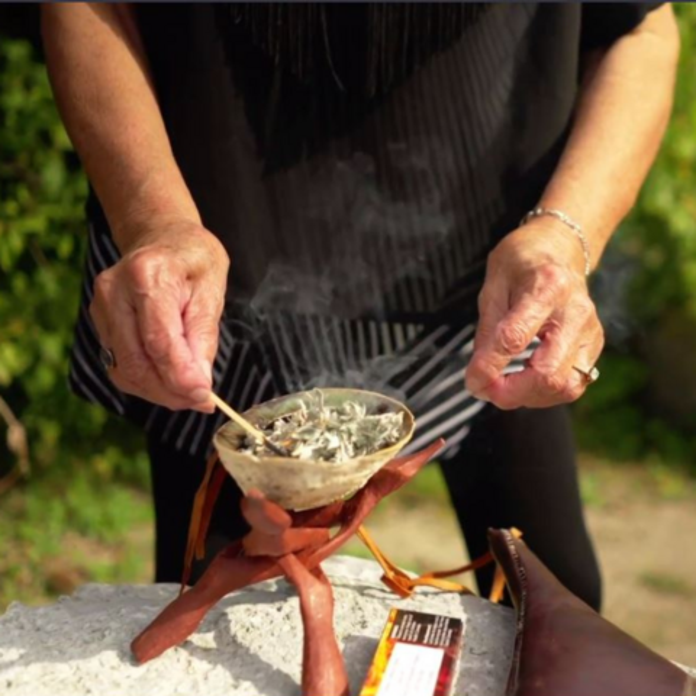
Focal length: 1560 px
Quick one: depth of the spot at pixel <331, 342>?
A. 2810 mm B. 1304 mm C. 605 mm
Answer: B
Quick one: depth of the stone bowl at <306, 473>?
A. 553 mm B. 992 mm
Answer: B
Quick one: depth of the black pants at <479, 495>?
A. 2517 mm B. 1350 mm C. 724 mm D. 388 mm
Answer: B
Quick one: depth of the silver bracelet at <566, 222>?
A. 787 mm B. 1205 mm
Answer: B
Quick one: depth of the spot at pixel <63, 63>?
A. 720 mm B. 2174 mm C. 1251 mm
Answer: C
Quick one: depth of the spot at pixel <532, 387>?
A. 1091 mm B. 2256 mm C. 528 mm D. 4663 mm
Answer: A
